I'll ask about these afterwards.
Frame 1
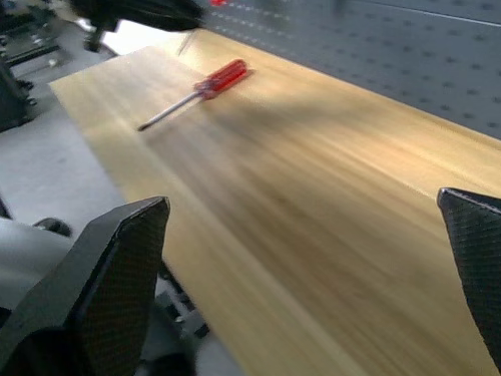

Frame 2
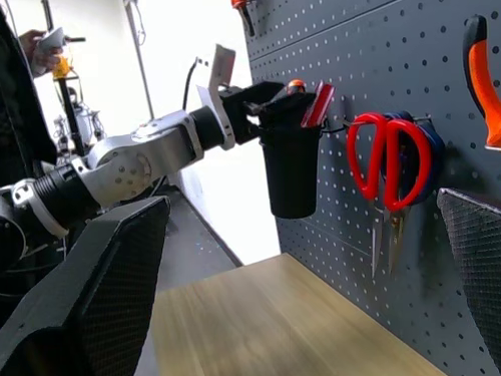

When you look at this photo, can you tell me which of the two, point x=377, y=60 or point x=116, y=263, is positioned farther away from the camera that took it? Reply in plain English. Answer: Point x=377, y=60 lies farther out.
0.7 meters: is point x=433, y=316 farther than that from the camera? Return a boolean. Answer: False
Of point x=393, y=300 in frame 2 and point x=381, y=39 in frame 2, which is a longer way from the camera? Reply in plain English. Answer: That would be point x=393, y=300 in frame 2.
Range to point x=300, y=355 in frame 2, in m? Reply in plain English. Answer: Approximately 0.503 meters.
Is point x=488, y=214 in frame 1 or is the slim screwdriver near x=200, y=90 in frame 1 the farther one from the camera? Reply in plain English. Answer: The slim screwdriver near x=200, y=90 in frame 1 sits farther back.
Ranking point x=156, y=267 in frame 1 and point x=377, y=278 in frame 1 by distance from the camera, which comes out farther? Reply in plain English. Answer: Point x=377, y=278 in frame 1 is further away.
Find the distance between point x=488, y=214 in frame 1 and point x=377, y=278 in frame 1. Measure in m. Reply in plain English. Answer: About 0.193 meters apart.
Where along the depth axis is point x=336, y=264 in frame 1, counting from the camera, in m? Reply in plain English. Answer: Roughly 0.278 meters.
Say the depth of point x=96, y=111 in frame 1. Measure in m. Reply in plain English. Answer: About 0.575 meters from the camera.
